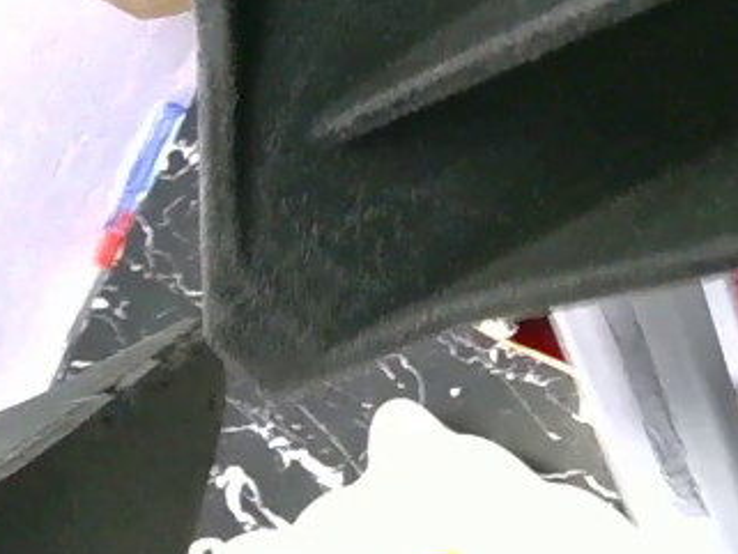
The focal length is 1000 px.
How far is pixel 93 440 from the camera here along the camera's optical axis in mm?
106

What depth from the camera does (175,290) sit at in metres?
0.653

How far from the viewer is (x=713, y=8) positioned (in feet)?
0.237

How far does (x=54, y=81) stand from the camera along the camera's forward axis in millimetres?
656

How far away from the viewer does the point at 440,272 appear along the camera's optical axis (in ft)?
0.311

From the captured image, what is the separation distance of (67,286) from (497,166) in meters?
0.658

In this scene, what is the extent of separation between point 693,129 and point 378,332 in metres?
0.038

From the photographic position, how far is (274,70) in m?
0.086

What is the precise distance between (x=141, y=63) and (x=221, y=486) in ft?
0.948

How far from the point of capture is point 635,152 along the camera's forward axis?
0.082 metres

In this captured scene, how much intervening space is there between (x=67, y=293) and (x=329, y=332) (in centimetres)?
63.7

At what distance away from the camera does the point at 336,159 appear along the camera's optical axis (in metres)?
0.090

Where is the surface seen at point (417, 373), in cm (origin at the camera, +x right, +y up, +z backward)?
(2.7, -5.0, -52.5)

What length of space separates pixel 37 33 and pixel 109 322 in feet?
0.616

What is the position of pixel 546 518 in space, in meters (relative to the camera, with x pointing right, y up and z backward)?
(0.081, -0.108, -0.445)

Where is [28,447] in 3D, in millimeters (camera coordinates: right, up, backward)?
(-32, -16, -101)

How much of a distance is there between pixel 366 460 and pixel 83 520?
0.433m

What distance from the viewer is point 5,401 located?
71.6cm
